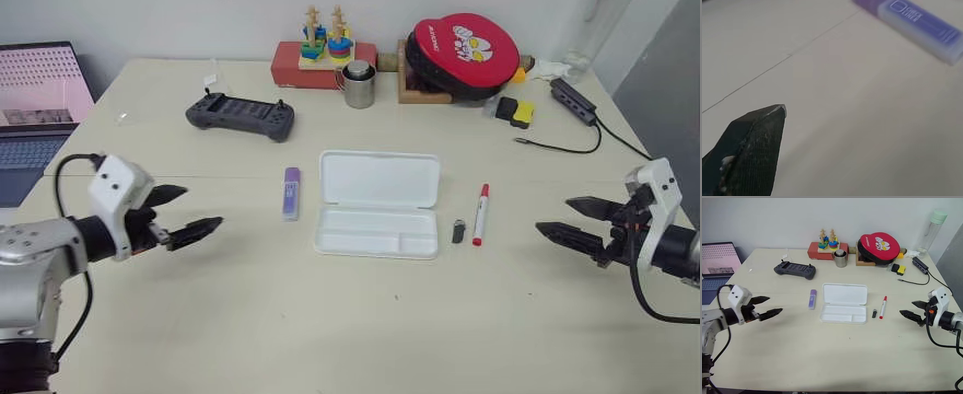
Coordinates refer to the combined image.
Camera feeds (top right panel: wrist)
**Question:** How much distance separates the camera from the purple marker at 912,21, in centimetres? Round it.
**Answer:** Maybe 21 centimetres.

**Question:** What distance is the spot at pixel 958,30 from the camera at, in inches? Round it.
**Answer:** Estimated at 8 inches.

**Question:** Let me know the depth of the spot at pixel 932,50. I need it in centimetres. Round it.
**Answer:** Estimated at 20 centimetres.

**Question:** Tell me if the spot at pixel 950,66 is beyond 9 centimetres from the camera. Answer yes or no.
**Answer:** Yes

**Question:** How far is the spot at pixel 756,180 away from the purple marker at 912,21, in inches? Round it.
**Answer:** Estimated: 7 inches.

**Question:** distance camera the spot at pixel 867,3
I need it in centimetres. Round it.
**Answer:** I'd estimate 24 centimetres.

